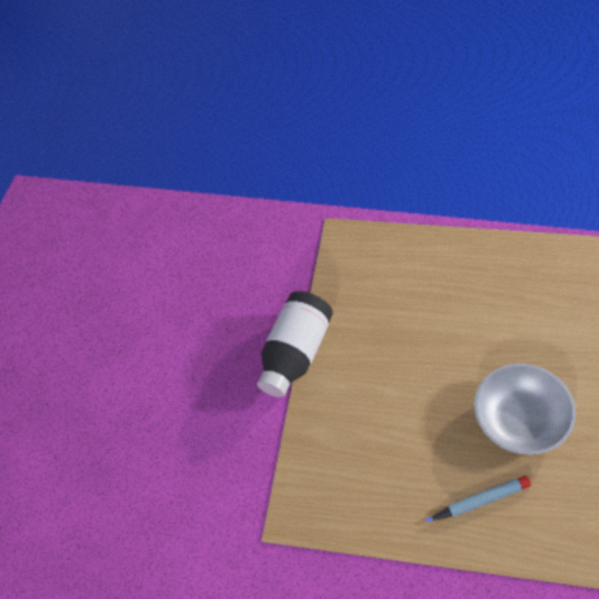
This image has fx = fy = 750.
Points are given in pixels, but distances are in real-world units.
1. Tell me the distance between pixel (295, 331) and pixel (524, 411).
24.6 centimeters
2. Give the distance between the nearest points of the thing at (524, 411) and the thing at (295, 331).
17.0 centimeters
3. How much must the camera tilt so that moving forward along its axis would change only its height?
33 deg
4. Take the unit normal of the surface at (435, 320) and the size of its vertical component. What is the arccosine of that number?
0 deg
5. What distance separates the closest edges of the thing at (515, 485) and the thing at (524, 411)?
2.0 centimeters
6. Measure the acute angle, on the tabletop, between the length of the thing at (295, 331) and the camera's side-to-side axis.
67 deg
